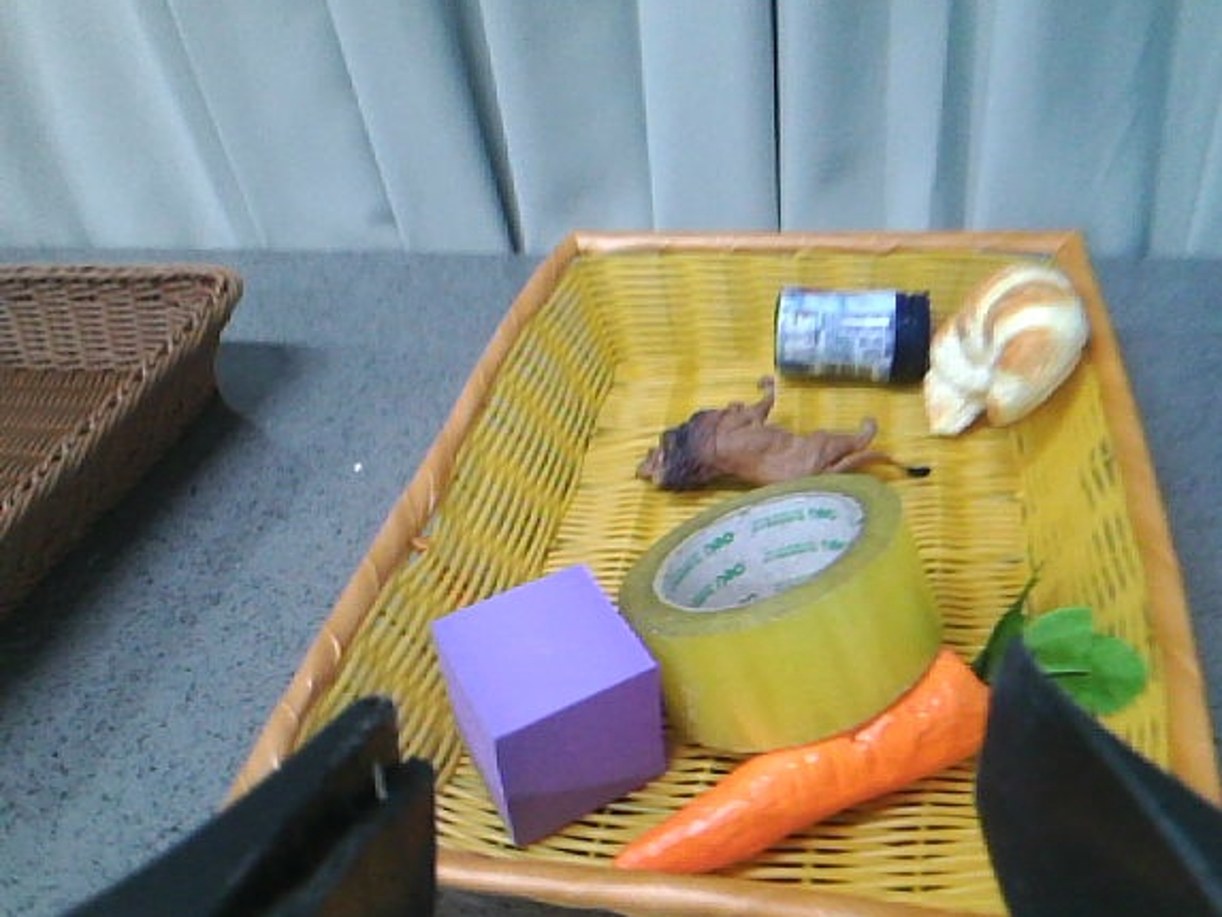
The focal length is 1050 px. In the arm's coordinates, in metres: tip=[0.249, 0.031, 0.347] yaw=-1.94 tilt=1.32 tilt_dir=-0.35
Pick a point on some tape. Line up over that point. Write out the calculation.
Tape: pixel (783, 608)
Where the gripper would land: below the image
Error right in the image ≈ 0.017 m
Error up in the image ≈ 0.173 m
Image right, in the arm's axes = (cos(yaw), sin(yaw)) = (cos(-1.94), sin(-1.94)) = (-0.361, -0.933)
Image up, in the arm's axes = (-sin(yaw), cos(yaw)) = (0.933, -0.361)
Move = error right · image right + error up · image up = 0.017 · (-0.361, -0.933) + 0.173 · (0.933, -0.361) = (0.155, -0.078) m
New position = tip + move = (0.249, 0.031) + (0.155, -0.078) = (0.404, -0.047) m
Distance to move = √(0.155² + (-0.078)²) = 0.174 m
Already lined up (within 0.02 m)? 0.174 ≥ 0.02, so no
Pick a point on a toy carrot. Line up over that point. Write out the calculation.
Toy carrot: pixel (822, 773)
Where the gripper would land: below the image
Error right in the image ≈ 0.025 m
Error up in the image ≈ 0.147 m
Image right, in the arm's axes = (cos(yaw), sin(yaw)) = (cos(-1.94), sin(-1.94)) = (-0.361, -0.933)
Image up, in the arm's axes = (-sin(yaw), cos(yaw)) = (0.933, -0.361)
Move = error right · image right + error up · image up = 0.025 · (-0.361, -0.933) + 0.147 · (0.933, -0.361) = (0.128, -0.076) m
New position = tip + move = (0.249, 0.031) + (0.128, -0.076) = (0.377, -0.045) m
Distance to move = √(0.128² + (-0.076)²) = 0.149 m
Already lined up (within 0.02 m)? 0.149 ≥ 0.02, so no
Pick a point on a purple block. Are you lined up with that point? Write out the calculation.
Purple block: pixel (551, 700)
Where the gripper would land: below the image
Error right in the image ≈ -0.057 m
Error up in the image ≈ 0.147 m
Image right, in the arm's axes = (cos(yaw), sin(yaw)) = (cos(-1.94), sin(-1.94)) = (-0.361, -0.933)
Image up, in the arm's axes = (-sin(yaw), cos(yaw)) = (0.933, -0.361)
Move = error right · image right + error up · image up = -0.057 · (-0.361, -0.933) + 0.147 · (0.933, -0.361) = (0.158, 0.000) m
New position = tip + move = (0.249, 0.031) + (0.158, 0.000) = (0.407, 0.031) m
Distance to move = √(0.158² + 0.000²) = 0.158 m
Lined up (within 0.02 m)? 0.158 ≥ 0.02, so no
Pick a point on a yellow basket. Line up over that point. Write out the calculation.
Yellow basket: pixel (534, 355)
Where the gripper would land: below the image
Error right in the image ≈ -0.091 m
Error up in the image ≈ 0.390 m
Image right, in the arm's axes = (cos(yaw), sin(yaw)) = (cos(-1.94), sin(-1.94)) = (-0.361, -0.933)
Image up, in the arm's axes = (-sin(yaw), cos(yaw)) = (0.933, -0.361)
Move = error right · image right + error up · image up = -0.091 · (-0.361, -0.933) + 0.390 · (0.933, -0.361) = (0.397, -0.056) m
New position = tip + move = (0.249, 0.031) + (0.397, -0.056) = (0.646, -0.025) m
Distance to move = √(0.397² + (-0.056)²) = 0.401 m
Already lined up (within 0.02 m)? 0.401 ≥ 0.02, so no
